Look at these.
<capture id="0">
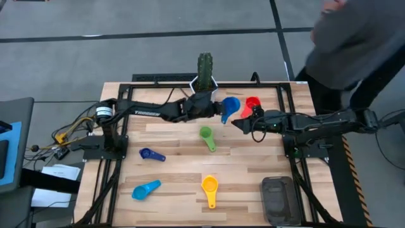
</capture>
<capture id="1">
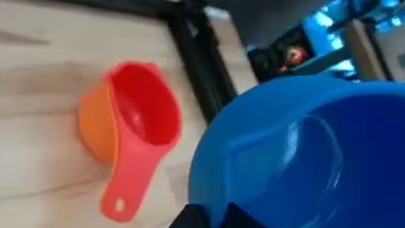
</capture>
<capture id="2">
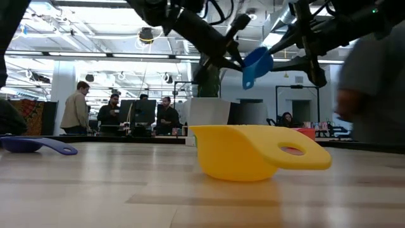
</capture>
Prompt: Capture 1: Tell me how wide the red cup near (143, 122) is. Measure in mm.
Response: 86 mm

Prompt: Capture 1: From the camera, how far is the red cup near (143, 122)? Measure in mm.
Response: 379 mm

